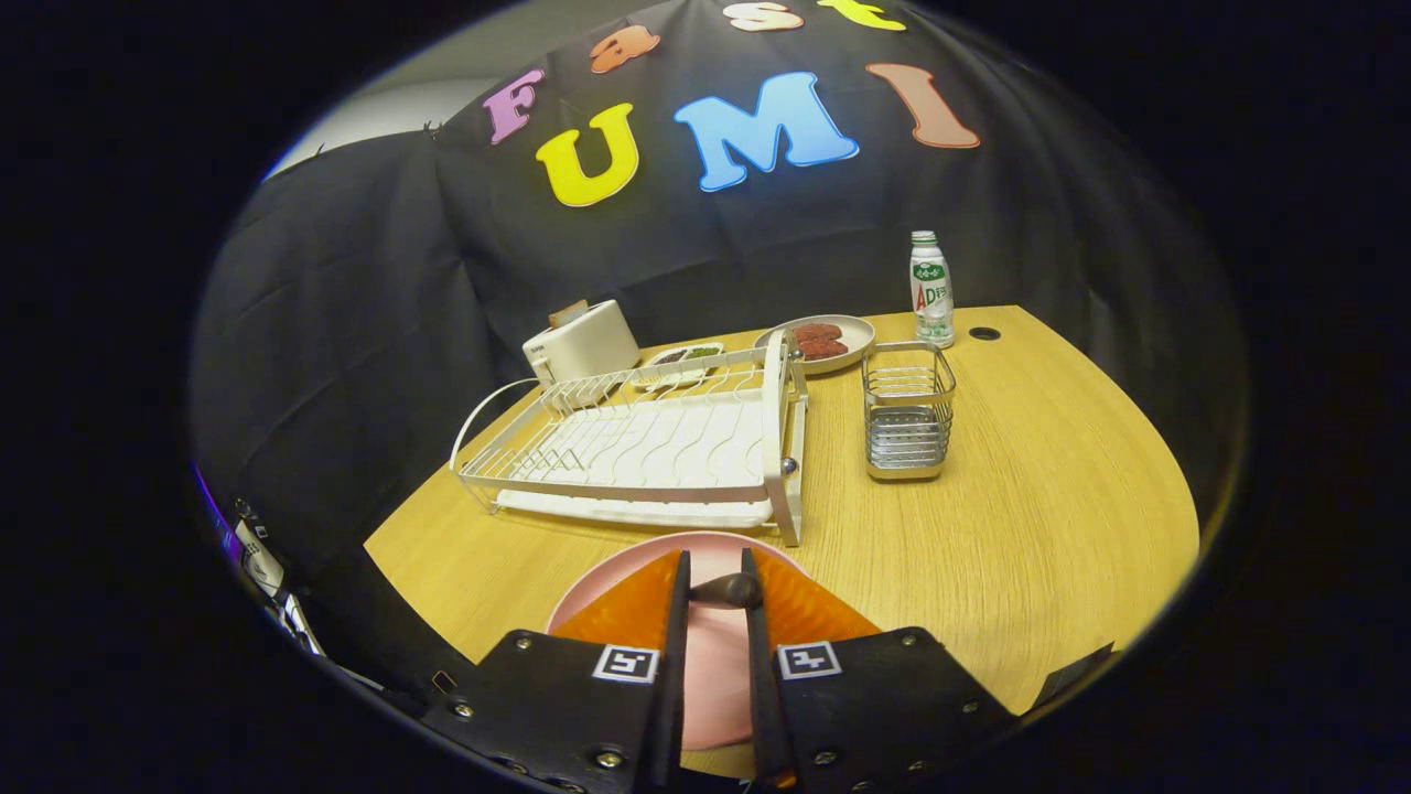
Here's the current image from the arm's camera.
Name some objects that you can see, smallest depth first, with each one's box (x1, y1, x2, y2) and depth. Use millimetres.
- metal wire basket: [862, 341, 957, 480], 402 mm
- white dish rack: [449, 330, 808, 546], 405 mm
- white green bottle: [909, 230, 955, 347], 424 mm
- brown meat: [798, 339, 849, 361], 542 mm
- white round plate: [754, 314, 875, 376], 568 mm
- white toaster: [523, 300, 640, 406], 651 mm

